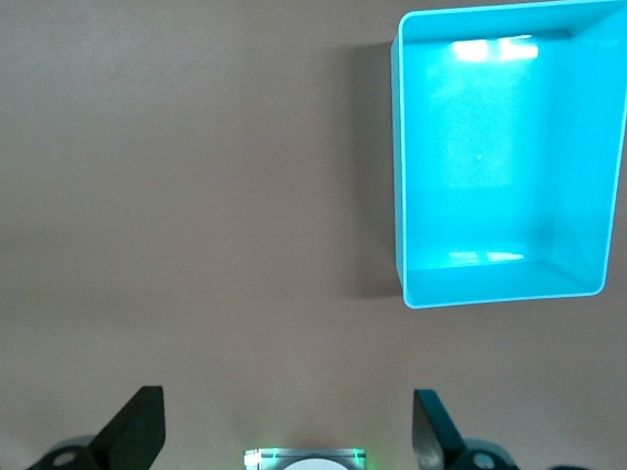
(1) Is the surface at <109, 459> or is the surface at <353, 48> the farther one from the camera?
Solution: the surface at <353, 48>
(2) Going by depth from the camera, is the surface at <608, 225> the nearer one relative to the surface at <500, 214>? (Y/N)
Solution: Y
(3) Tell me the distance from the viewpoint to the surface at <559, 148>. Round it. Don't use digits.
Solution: fifty-five centimetres
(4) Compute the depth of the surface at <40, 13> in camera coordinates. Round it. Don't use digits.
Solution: fifty-one centimetres
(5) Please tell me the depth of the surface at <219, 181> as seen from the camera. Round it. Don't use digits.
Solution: fifty-six centimetres
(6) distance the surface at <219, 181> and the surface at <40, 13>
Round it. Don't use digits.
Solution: twenty-eight centimetres
